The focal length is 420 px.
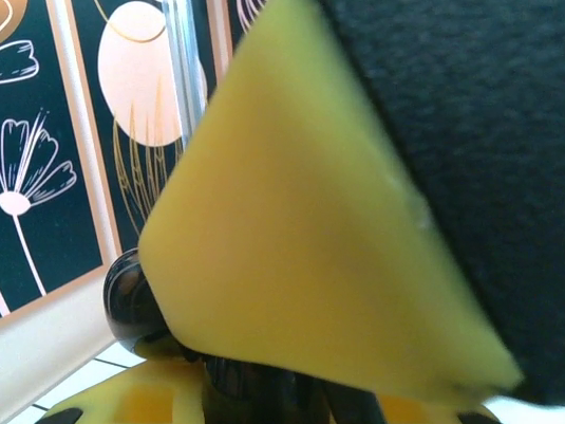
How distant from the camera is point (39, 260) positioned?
0.554 metres

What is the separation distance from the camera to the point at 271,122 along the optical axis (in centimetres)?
2.9

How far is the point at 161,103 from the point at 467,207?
0.808m

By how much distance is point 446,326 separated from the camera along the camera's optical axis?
30mm

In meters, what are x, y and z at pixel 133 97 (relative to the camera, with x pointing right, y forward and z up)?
(-0.257, 0.709, 0.197)

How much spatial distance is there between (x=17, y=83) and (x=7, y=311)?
0.293 metres

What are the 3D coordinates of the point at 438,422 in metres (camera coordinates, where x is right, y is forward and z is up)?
(0.023, 0.062, -0.031)

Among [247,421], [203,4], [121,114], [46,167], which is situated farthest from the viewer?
[203,4]

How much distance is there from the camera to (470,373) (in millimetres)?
31

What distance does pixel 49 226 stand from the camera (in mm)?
566

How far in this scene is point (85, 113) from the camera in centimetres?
61.8

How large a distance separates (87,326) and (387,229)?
0.693 m

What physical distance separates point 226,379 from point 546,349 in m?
0.044

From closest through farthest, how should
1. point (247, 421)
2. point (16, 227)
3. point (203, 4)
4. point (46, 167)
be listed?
point (247, 421) < point (16, 227) < point (46, 167) < point (203, 4)

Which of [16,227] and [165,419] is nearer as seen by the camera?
[165,419]

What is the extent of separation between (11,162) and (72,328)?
0.254 metres

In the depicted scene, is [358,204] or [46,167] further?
[46,167]

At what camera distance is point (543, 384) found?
0.098 ft

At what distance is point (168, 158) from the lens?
0.795 metres

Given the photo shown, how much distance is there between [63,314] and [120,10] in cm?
49.4

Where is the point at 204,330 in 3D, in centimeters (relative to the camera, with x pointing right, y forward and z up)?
(-0.9, 4.7, -1.4)

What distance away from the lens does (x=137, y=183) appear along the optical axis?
722 millimetres

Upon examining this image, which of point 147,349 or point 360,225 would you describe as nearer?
point 360,225
